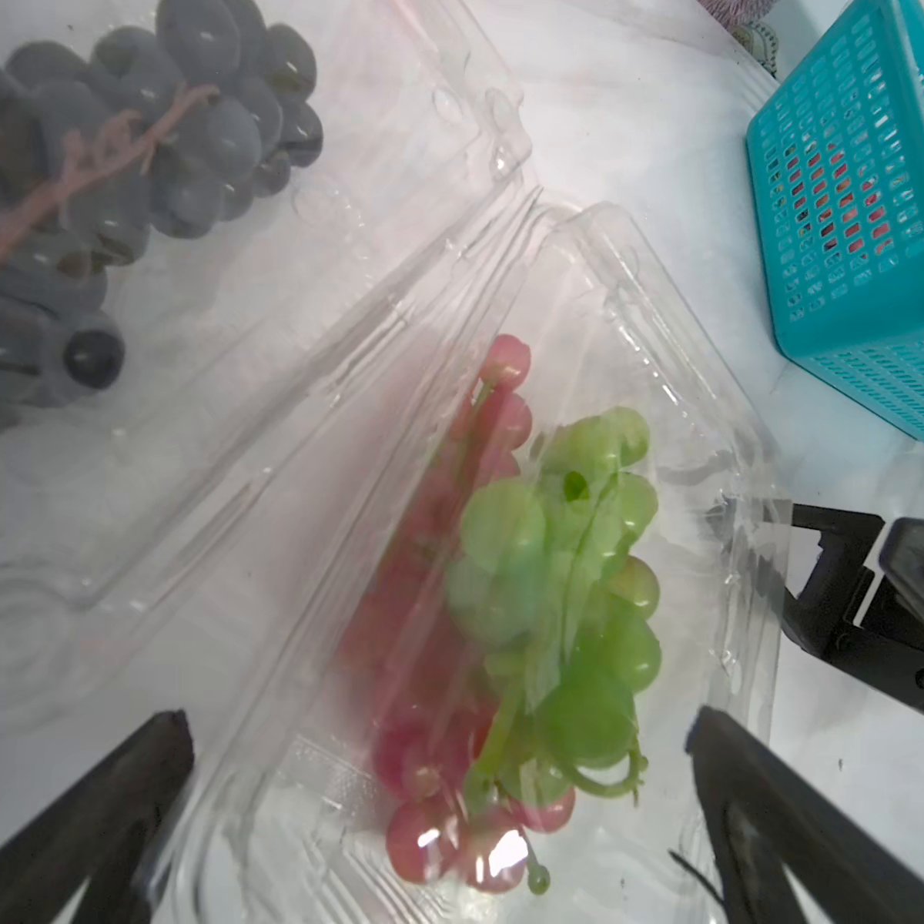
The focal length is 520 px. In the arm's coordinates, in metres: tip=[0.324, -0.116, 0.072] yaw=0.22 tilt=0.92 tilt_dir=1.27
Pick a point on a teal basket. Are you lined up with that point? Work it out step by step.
Teal basket: at (904, 245)
Spot straight below the gripper: (322, 701)
Offset right in the image ≈ 0.284 m
Offset up in the image ≈ 0.201 m
Image right, in the arm's axes = (cos(yaw), sin(yaw)) = (cos(0.22), sin(0.22)) = (0.976, 0.218)
Image up, in the arm's axes = (-sin(yaw), cos(yaw)) = (-0.218, 0.976)
Move = offset right × image right + offset up × image up = 0.284 × (0.976, 0.218) + 0.201 × (-0.218, 0.976) = (0.233, 0.258) m
Goal = tip + move = (0.324, -0.116) + (0.233, 0.258) = (0.557, 0.142) m
Distance to move = √(0.233² + 0.258²) = 0.348 m
Lined up (within 0.02 m)? 0.348 ≥ 0.02, so no
